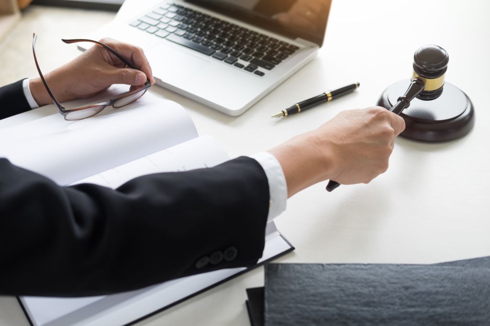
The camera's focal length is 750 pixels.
> Width across the fountain pen, please. Use millimeters. Leave out the unit.
11
> What's the overall length of the sound block located at (432, 114), in millimeters? Leave out the unit.
123
> is the eyeglasses over 98 mm wide
Yes or no?
Yes
